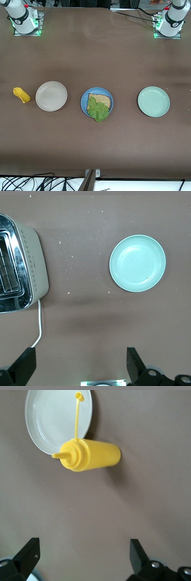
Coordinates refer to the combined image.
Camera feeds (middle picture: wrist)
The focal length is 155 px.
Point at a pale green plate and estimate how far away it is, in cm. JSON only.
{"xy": [137, 262], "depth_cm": 55.5}
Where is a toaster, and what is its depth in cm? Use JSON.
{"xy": [34, 259], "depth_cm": 44.9}
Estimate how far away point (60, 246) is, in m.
0.549
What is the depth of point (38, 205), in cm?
52.2
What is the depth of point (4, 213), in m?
0.527
